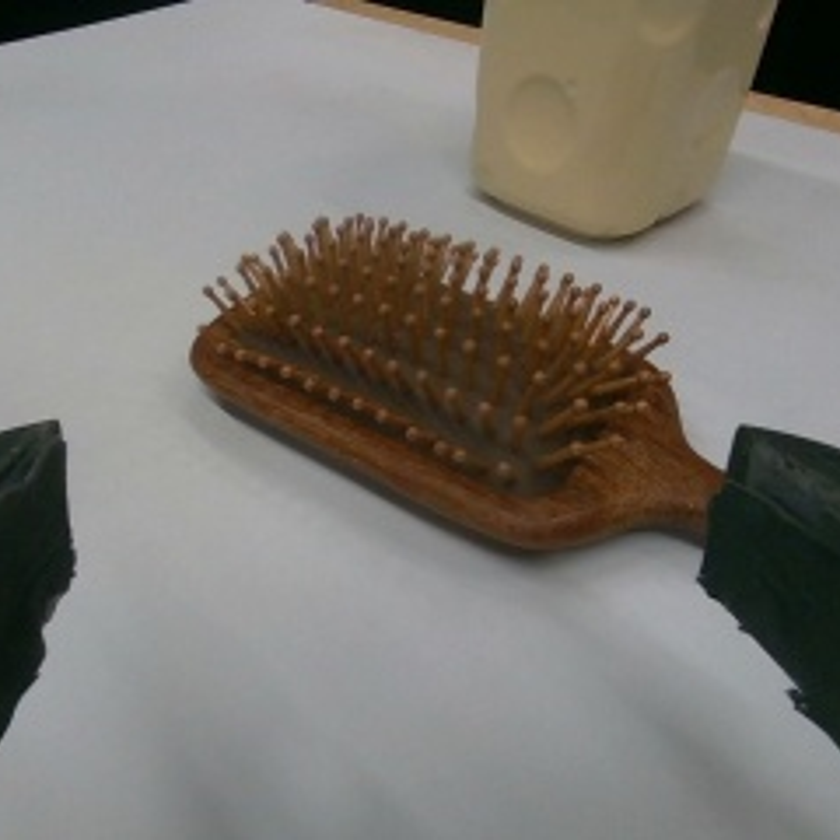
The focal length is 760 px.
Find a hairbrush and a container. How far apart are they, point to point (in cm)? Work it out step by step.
Hairbrush: at (463, 376), depth ~ 19.0 cm
Container: at (614, 78), depth ~ 25.0 cm
Difference across the image ~ 11.9 cm
Depth difference = 25.0 - 19.0 = 6.0 cm
Distance = sqrt(difference across the image**2 + depth difference**2) = sqrt(11.9**2 + 6.0**2) = 13.3 cm
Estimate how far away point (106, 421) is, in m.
0.223
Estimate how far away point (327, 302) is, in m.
0.216
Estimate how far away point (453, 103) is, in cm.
41.8
